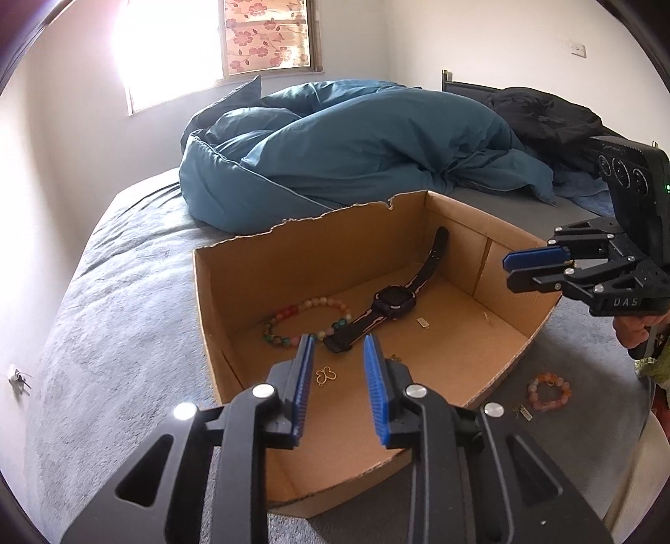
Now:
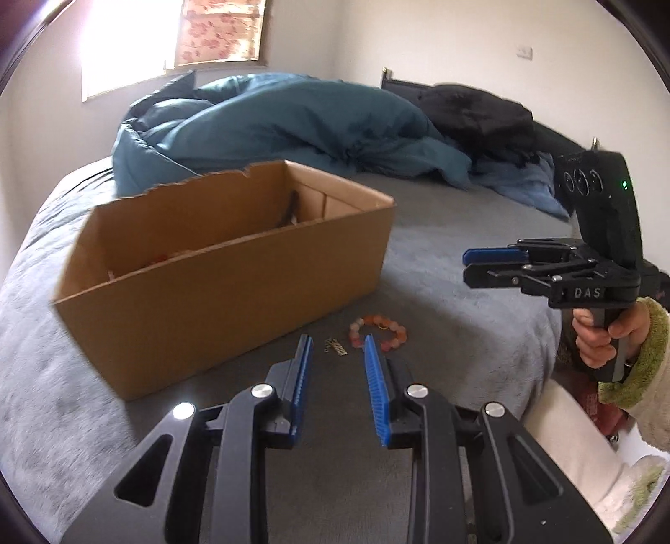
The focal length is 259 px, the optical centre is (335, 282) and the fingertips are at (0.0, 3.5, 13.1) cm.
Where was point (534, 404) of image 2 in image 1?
[637, 447]
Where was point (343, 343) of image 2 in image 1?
[527, 407]
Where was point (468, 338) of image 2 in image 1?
[610, 387]
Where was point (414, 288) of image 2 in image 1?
[562, 337]
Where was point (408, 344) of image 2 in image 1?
[573, 400]
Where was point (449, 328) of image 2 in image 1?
[596, 378]
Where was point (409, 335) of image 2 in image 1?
[572, 390]
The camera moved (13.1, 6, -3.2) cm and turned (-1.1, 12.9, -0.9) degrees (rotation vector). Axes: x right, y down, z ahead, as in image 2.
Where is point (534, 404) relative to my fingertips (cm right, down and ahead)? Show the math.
In image 1: (637, 447)
Lens distortion: too large to triangulate
Depth ≈ 17.9 cm
Right of the camera ≈ 20.0 cm
Down from the camera ≈ 12.1 cm
Offset = (right, down, depth) - fingertips = (20.0, 12.1, 17.9) - (0.0, 3.5, 13.1) = (20.0, 8.6, 4.8) cm
Between the fingers? no
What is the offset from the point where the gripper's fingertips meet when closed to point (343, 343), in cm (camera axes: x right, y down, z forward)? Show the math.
In image 1: (527, 407)
Lens distortion: too large to triangulate
Depth ≈ 24.5 cm
Right of the camera = (x - centre x) · depth / focal length = (343 - 335) · 24.5 / 259 = 0.8 cm
Down from the camera = (y - centre y) · depth / focal length = (343 - 282) · 24.5 / 259 = 5.8 cm
Offset = (right, down, depth) - fingertips = (0.8, 5.8, 24.5) - (0.0, 3.5, 13.1) = (0.8, 2.3, 11.4) cm
Between the fingers? no
